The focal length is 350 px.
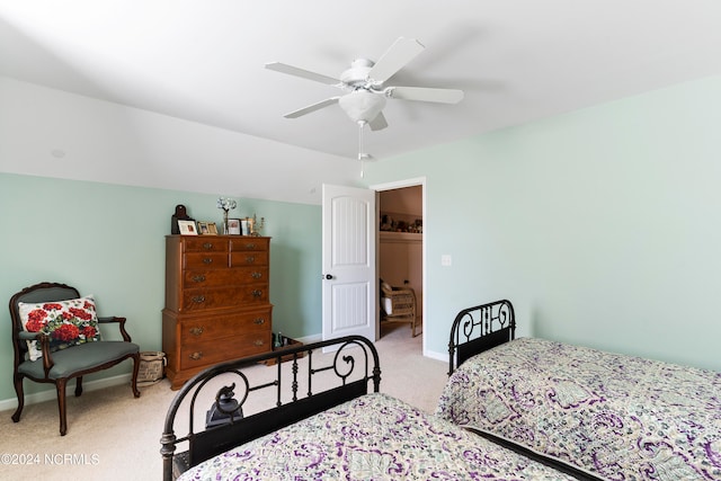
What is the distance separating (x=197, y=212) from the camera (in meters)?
3.88

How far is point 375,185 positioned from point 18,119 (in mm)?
3505

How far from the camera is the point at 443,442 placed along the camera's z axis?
1271 mm

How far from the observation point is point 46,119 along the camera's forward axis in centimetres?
270

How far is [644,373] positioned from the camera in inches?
79.6

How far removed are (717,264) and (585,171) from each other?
1.08 meters

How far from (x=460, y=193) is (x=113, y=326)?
375 centimetres

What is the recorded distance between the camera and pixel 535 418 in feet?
6.01

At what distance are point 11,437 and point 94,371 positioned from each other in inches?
22.1

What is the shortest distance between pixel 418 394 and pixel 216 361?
1993 mm

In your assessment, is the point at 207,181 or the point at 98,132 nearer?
the point at 98,132

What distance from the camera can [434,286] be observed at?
405cm

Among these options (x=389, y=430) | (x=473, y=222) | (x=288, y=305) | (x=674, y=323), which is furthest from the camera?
(x=288, y=305)

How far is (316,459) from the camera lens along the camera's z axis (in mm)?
1138

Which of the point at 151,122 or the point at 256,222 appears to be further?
the point at 256,222

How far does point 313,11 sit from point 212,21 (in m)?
0.54

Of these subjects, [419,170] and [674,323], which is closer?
[674,323]

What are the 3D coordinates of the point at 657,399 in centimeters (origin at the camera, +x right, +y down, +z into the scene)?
(142, 76, 167)

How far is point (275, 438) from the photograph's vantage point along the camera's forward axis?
1249mm

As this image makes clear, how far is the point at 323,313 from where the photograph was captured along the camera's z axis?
4.24m

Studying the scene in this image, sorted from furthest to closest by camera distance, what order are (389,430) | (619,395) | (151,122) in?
(151,122) → (619,395) → (389,430)

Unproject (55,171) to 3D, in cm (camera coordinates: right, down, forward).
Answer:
(-263, -59, 301)

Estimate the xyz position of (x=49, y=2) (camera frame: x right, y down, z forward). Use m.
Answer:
(-1.48, -1.13, 1.66)
